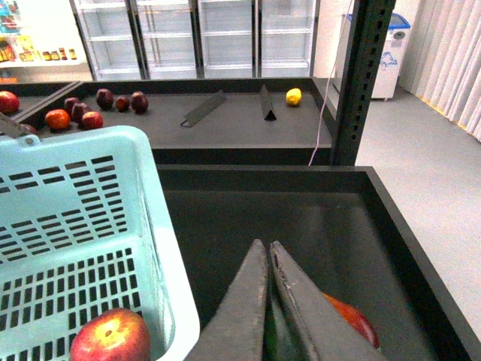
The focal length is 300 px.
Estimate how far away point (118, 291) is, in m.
0.410
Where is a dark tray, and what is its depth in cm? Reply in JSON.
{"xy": [334, 217], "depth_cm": 73.1}
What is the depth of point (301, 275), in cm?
8.0
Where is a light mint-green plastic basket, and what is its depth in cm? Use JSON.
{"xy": [89, 247], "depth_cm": 45.3}
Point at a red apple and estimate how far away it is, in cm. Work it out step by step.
Position in the image: (116, 336)
Endpoints: (77, 334), (148, 334)
Span in the image = 148 - 77 = 71 px
True span: about 7.4 cm
Depth = focal length * true span / span in the image = 300 * 7.4 / 71 = 31.3 cm
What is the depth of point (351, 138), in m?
0.766
